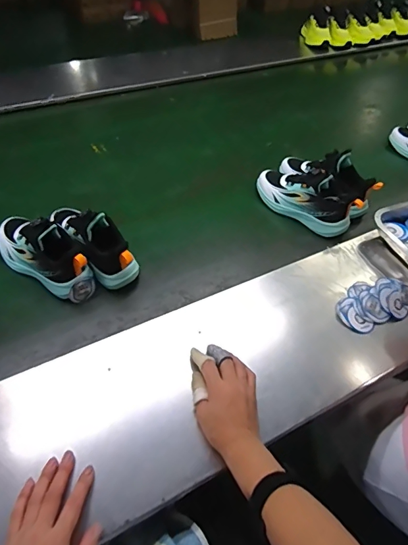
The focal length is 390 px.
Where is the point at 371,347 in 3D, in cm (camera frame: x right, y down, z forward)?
(26.2, 11.4, 65.2)

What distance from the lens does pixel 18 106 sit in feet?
3.32

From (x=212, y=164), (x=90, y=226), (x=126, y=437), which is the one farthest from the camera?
(x=212, y=164)

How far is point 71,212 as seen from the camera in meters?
0.74

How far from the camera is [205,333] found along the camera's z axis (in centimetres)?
64.2

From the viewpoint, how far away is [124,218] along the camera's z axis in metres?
0.79

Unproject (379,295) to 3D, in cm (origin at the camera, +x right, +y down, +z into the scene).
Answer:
(29.4, 3.5, 68.9)

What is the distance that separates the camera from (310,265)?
74.1 cm

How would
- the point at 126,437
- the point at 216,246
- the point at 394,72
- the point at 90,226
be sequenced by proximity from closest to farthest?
the point at 126,437 < the point at 90,226 < the point at 216,246 < the point at 394,72

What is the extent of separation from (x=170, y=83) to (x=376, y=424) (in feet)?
3.40

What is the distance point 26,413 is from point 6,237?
31.5 centimetres

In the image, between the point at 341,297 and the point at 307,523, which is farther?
the point at 341,297

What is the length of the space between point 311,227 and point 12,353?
0.59 metres

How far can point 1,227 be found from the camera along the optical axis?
0.71 m

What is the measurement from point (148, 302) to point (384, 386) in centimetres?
43.1

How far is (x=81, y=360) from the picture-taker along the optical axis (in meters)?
0.60

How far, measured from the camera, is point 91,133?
0.97 metres

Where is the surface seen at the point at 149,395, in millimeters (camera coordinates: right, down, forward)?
(-79, 170, 576)

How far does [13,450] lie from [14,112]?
34.02 inches

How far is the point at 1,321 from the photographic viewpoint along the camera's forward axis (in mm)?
638

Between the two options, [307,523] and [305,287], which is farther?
[305,287]

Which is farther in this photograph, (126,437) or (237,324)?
(237,324)

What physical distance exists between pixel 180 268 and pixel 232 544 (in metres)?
0.41
